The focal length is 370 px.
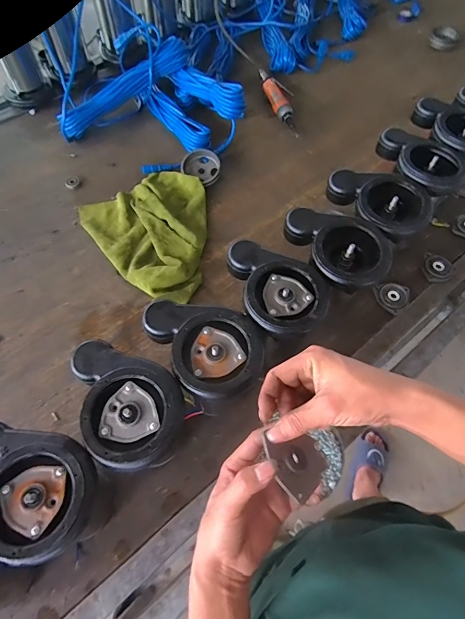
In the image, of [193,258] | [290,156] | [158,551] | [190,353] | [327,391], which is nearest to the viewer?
[327,391]

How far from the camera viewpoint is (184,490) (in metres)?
0.57

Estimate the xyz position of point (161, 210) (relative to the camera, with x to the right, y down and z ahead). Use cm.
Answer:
(-14.7, -20.6, 77.8)

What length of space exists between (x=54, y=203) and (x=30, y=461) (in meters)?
0.60

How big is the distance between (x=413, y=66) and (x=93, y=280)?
1.10m

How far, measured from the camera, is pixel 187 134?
903mm

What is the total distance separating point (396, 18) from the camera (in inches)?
49.59

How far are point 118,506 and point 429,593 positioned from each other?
428 millimetres

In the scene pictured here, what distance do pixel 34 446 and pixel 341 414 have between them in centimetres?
33.1

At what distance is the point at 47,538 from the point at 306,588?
25.3 centimetres

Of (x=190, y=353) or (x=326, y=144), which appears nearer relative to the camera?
(x=190, y=353)

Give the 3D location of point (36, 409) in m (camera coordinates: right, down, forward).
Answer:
(-0.322, 0.164, 0.615)

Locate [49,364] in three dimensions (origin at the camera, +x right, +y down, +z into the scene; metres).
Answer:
(-0.323, 0.096, 0.659)

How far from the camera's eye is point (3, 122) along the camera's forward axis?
0.96 metres

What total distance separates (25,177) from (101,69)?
0.45 m

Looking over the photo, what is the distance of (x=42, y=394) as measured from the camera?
63.2 centimetres

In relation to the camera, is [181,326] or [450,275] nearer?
[181,326]

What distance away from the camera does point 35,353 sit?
2.190 feet

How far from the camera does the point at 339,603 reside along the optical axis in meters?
0.30

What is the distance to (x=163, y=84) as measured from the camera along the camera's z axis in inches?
39.17

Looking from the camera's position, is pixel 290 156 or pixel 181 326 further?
pixel 290 156

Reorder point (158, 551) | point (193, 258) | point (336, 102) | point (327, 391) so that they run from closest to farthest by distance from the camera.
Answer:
point (327, 391)
point (158, 551)
point (193, 258)
point (336, 102)

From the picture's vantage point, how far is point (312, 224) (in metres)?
0.59
